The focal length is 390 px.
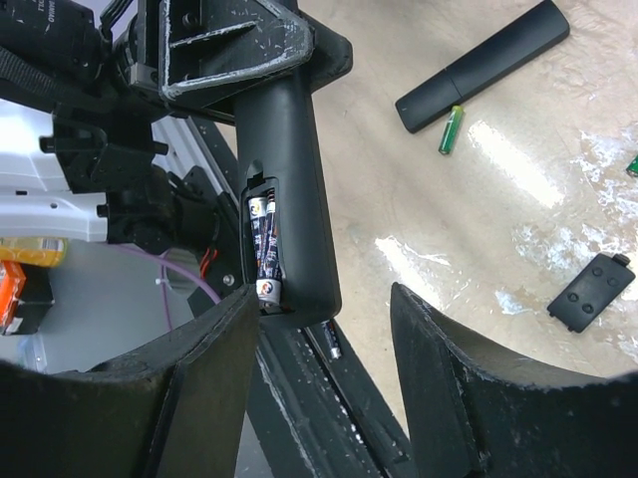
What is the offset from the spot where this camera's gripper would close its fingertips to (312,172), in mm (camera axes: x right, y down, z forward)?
(-5, -48, 16)

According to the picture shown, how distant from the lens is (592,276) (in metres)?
0.281

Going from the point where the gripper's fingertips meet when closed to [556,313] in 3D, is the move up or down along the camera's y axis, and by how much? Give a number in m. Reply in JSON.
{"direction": "down", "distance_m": 0.032}

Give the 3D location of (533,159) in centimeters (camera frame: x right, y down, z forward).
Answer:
(16.9, -7.0, 31.8)

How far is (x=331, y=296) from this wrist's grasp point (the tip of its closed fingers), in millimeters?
12

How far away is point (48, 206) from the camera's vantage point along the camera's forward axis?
344mm

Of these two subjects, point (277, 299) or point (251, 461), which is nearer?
point (277, 299)

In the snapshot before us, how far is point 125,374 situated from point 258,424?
1.314 ft

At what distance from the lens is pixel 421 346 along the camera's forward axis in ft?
0.323

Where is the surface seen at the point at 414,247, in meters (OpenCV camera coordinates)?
(0.081, 0.002, 0.364)

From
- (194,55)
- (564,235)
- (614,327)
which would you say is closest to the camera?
(194,55)

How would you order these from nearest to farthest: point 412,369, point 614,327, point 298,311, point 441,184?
point 412,369 < point 298,311 < point 614,327 < point 441,184

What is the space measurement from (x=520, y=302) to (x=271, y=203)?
23.4cm

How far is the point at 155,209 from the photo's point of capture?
39.3 centimetres

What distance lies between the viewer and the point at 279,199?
6.37 inches

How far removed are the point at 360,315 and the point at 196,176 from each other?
0.314m

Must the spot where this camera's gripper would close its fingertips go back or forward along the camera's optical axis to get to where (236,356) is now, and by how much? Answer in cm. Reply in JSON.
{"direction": "back", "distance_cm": 3.7}

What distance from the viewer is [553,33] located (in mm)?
312

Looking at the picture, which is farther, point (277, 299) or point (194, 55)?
point (194, 55)

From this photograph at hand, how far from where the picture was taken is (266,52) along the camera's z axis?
16.0cm

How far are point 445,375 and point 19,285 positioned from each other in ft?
2.685

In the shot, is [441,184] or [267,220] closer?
[267,220]

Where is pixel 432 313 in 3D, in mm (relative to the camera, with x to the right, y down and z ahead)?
(30, 19, 111)

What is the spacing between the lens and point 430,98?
0.364 meters

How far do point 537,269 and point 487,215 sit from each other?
5.9 cm

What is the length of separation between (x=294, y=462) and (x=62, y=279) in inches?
23.10

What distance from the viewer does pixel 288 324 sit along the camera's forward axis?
6.41 inches
